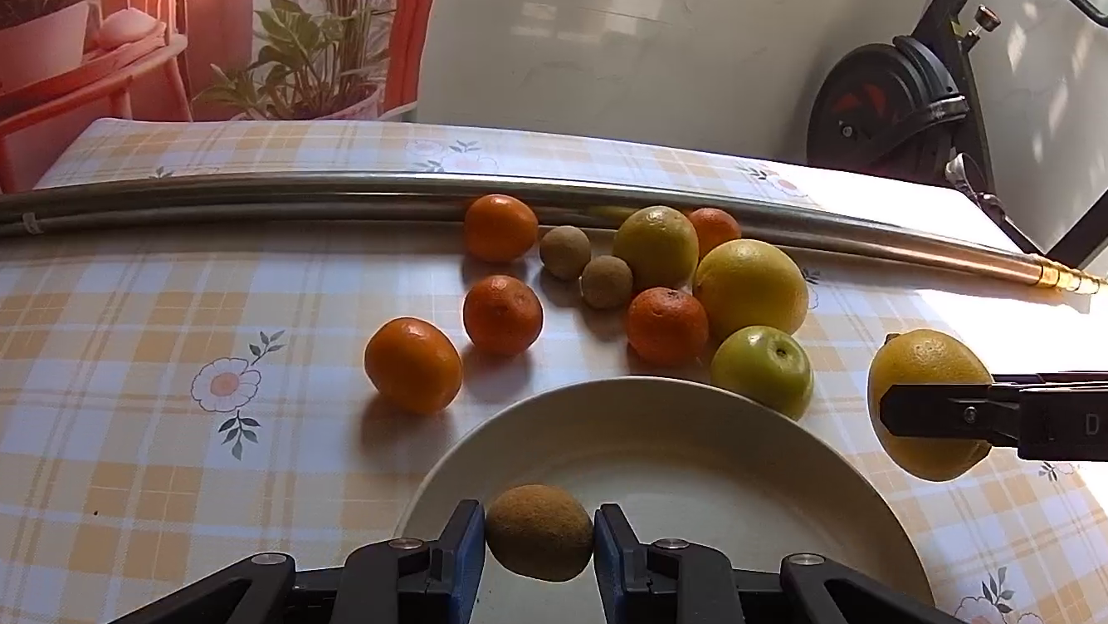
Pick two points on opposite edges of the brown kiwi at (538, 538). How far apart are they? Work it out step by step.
Actual size ~ 2.4 cm
Edge pixels: (534, 579), (545, 485)
Size in pixels = sqrt((545 - 534)**2 + (579 - 485)**2) = 95 px
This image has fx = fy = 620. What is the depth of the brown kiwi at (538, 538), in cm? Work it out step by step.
Distance = focal length * actual size / size in pixels = 620 * 2.4 / 95 = 15.7 cm
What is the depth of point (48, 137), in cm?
56.0
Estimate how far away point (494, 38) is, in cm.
124.6
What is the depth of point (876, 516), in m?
0.221
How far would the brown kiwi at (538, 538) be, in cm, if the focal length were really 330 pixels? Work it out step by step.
Distance = focal length * actual size / size in pixels = 330 * 2.4 / 95 = 8.3 cm
